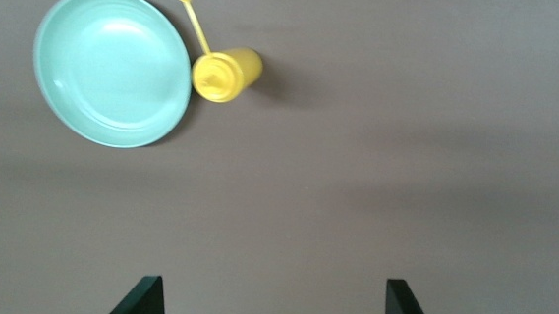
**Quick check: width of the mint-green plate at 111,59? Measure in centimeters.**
The mint-green plate at 111,59: about 20.1 cm.

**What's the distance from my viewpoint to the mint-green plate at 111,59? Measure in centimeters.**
Looks like 49.5 cm.

